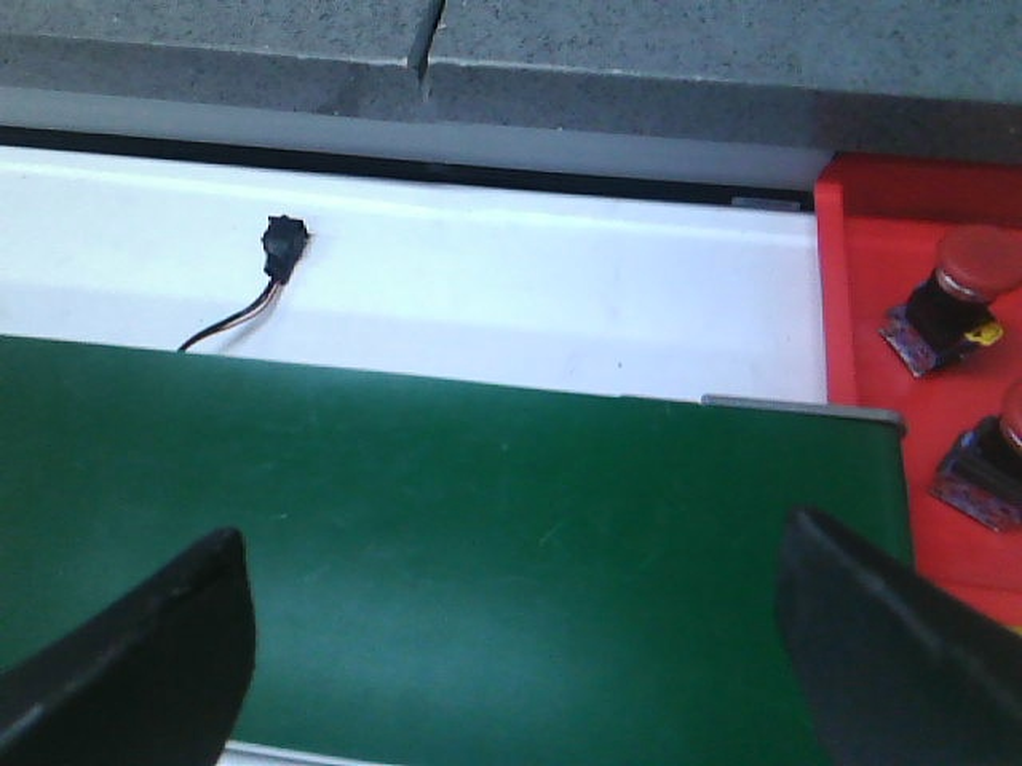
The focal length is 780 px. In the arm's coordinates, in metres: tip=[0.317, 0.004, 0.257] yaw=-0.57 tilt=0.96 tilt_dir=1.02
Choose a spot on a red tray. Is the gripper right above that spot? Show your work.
Red tray: at (885, 208)
Spot straight below the gripper: (544, 757)
Error right in the picture: about 0.199 m
Error up in the picture: about 0.279 m
Picture right, in the arm's axes = (cos(yaw), sin(yaw)) = (cos(-0.57), sin(-0.57)) = (0.842, -0.540)
Picture up, in the arm's axes = (-sin(yaw), cos(yaw)) = (0.540, 0.842)
Move = error right * picture right + error up * picture up = 0.199 * (0.842, -0.540) + 0.279 * (0.540, 0.842) = (0.318, 0.127) m
Goal = tip + move = (0.317, 0.004) + (0.318, 0.127) = (0.635, 0.131) m
Length of the move = sqrt(0.318^2 + 0.127^2) = 0.342 m
Lined up (within 0.02 m)? 0.342 >= 0.02, so no
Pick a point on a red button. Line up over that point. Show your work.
Red button: at (981, 256)
Spot straight below the gripper: (544, 757)
Error right in the picture: about 0.196 m
Error up in the picture: about 0.191 m
Picture right, in the arm's axes = (cos(yaw), sin(yaw)) = (cos(-0.57), sin(-0.57)) = (0.842, -0.540)
Picture up, in the arm's axes = (-sin(yaw), cos(yaw)) = (0.540, 0.842)
Move = error right * picture right + error up * picture up = 0.196 * (0.842, -0.540) + 0.191 * (0.540, 0.842) = (0.268, 0.055) m
Goal = tip + move = (0.317, 0.004) + (0.268, 0.055) = (0.585, 0.059) m
Length of the move = sqrt(0.268^2 + 0.055^2) = 0.274 m
Already lined up (within 0.02 m)? 0.274 >= 0.02, so no
